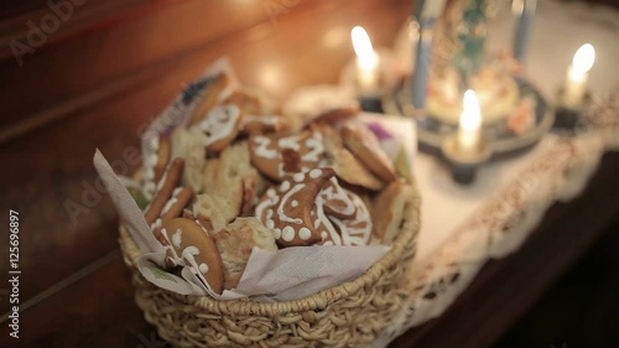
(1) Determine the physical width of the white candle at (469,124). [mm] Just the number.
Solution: 19
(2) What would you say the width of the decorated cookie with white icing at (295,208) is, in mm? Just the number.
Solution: 51
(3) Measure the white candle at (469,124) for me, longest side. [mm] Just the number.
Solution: 58
